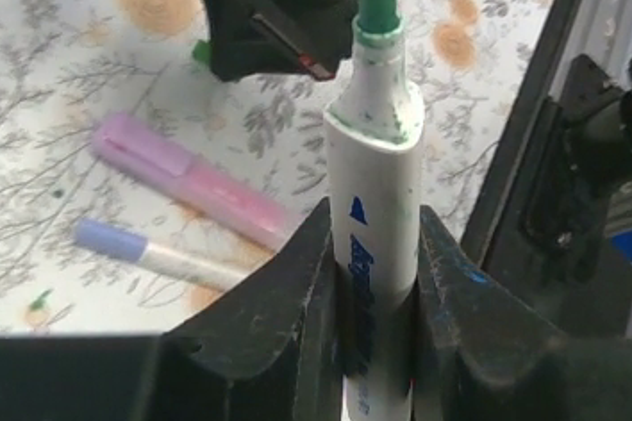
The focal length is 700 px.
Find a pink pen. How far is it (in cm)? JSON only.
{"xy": [125, 141], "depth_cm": 33.3}
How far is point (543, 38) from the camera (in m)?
0.59
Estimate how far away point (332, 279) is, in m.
0.10
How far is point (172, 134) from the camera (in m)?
0.36
